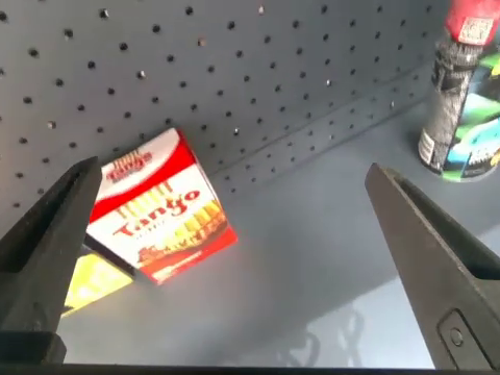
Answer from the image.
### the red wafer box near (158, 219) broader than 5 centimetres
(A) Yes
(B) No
(A) Yes

